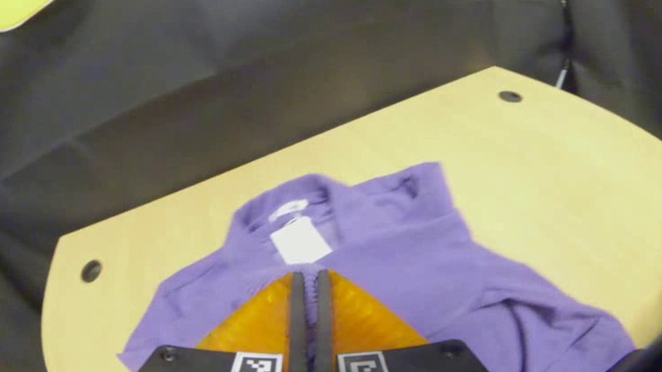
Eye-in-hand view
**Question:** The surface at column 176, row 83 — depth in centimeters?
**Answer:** Roughly 40.3 cm from the viewpoint.

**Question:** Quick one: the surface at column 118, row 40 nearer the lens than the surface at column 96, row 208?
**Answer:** yes

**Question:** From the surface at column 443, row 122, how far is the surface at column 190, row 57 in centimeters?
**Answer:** Best guess: 47.9 cm.

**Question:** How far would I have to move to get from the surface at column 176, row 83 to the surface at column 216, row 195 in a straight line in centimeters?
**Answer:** About 23.8 cm.

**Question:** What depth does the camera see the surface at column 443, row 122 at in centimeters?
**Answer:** The camera is 51.3 cm from the surface at column 443, row 122.

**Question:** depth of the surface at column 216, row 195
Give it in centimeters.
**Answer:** 49.2 cm from the camera.

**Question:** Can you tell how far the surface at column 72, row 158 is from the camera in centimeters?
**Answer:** Close to 39.2 cm.

